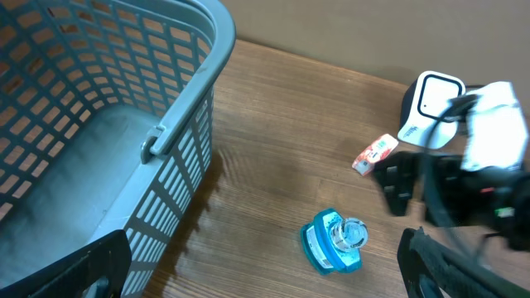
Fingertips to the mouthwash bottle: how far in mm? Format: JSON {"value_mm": 225}
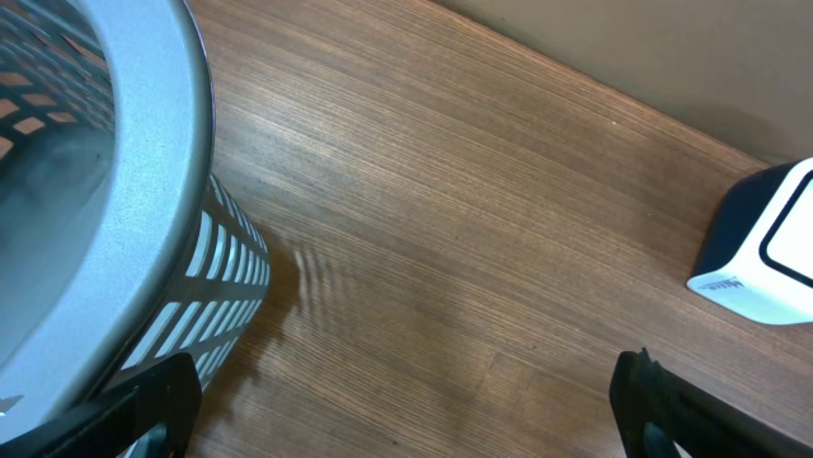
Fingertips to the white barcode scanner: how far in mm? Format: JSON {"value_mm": 355}
